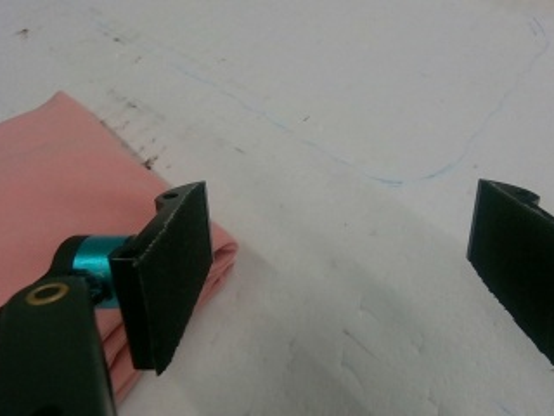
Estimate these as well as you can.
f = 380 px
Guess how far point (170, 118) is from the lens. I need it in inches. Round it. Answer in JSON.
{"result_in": 8}
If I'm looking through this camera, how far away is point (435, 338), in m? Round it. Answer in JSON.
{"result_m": 0.13}
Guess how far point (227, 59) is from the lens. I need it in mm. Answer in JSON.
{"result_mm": 238}
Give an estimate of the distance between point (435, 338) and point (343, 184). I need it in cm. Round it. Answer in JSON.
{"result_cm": 8}
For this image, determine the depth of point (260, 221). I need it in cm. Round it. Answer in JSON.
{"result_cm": 17}
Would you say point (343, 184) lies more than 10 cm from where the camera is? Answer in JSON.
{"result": true}
